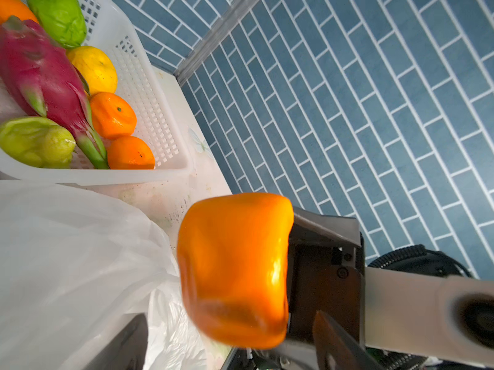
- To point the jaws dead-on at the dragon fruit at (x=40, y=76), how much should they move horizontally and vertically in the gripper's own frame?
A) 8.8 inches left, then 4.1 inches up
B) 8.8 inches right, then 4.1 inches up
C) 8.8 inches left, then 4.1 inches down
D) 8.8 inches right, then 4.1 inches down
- A)
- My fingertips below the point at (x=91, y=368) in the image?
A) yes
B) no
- B)
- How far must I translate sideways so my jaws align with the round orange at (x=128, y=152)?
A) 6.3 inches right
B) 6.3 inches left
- B)
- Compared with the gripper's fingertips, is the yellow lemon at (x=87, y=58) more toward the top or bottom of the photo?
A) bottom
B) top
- B)
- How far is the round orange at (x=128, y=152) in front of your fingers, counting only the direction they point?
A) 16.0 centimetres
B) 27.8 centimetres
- B)
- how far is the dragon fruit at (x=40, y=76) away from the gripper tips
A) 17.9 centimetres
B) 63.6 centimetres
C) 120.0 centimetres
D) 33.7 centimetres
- D)
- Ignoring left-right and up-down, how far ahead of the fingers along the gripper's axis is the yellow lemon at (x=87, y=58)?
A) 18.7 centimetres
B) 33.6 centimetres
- B)
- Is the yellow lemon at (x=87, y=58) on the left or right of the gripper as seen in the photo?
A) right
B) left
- B)
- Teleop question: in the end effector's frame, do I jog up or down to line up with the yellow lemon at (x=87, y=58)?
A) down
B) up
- B)
